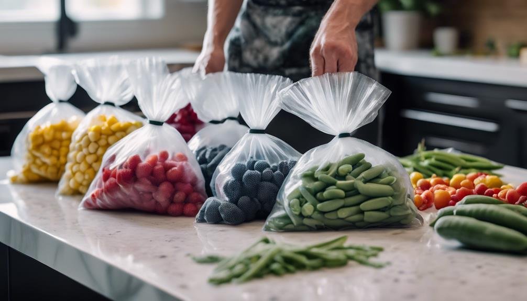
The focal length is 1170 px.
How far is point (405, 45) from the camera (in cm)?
422.5
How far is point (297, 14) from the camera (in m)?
2.326
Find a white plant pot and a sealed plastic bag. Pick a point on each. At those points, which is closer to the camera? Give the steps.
White plant pot: at (401, 29), depth: about 421.9 cm
Sealed plastic bag: at (151, 154), depth: about 190.4 cm
Depths: 190.4 < 421.9
Closer to the camera: sealed plastic bag
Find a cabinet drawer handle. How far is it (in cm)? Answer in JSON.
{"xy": [451, 120], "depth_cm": 356.5}
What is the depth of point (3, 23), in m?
3.774
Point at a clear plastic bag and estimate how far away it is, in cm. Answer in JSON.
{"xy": [341, 162], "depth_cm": 177.2}
